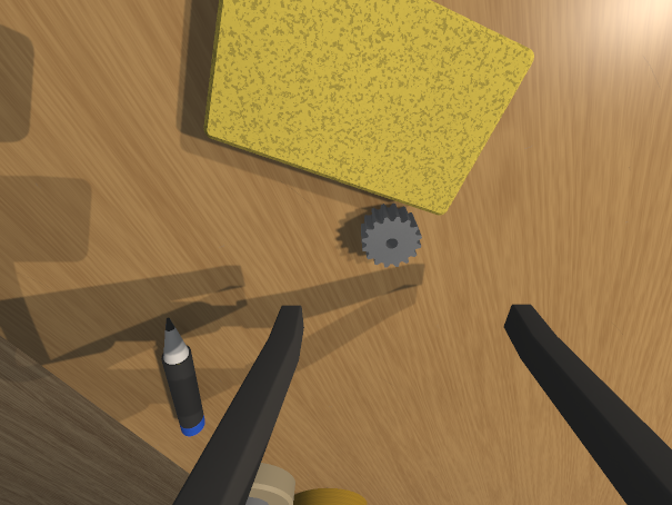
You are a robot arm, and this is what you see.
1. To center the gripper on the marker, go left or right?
left
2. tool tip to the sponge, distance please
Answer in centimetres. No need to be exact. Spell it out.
ten centimetres
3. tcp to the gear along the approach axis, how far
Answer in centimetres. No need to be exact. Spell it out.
three centimetres
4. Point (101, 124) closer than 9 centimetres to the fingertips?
no
